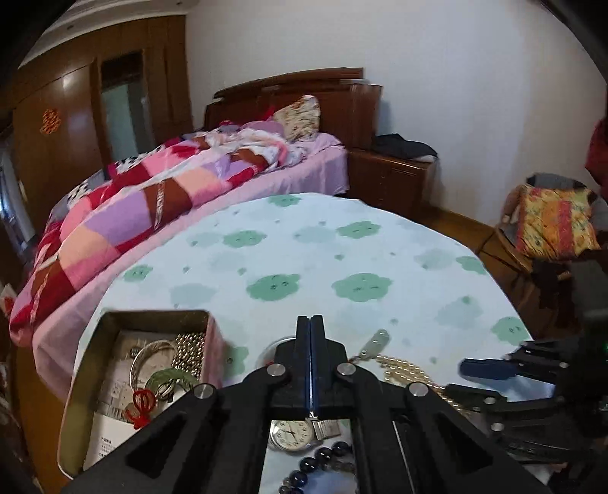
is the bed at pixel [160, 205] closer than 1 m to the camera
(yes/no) yes
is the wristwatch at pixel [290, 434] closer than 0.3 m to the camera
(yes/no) yes
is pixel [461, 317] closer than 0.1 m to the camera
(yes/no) no
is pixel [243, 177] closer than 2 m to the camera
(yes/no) yes
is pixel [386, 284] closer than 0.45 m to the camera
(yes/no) yes
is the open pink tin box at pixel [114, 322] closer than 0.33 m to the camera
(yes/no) yes
